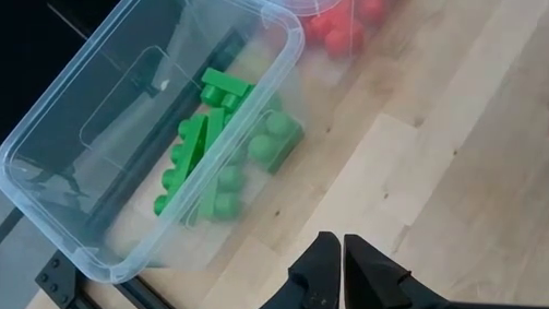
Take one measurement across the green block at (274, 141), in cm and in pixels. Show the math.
Physical size ≈ 5.8 cm
Edges: (257, 164), (291, 119)
Size in pixels = √((291 − 257)² + (164 − 119)²) = 56 px
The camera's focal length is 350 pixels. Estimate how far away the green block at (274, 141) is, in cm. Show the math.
Depth = focal length × physical size / size in pixels = 350 × 5.8 / 56 = 36.2 cm
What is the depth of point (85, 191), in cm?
40.6
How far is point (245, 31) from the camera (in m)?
0.36
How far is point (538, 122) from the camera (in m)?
0.36
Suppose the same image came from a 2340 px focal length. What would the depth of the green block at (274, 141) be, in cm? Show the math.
Depth = focal length × physical size / size in pixels = 2340 × 5.8 / 56 = 242.4 cm
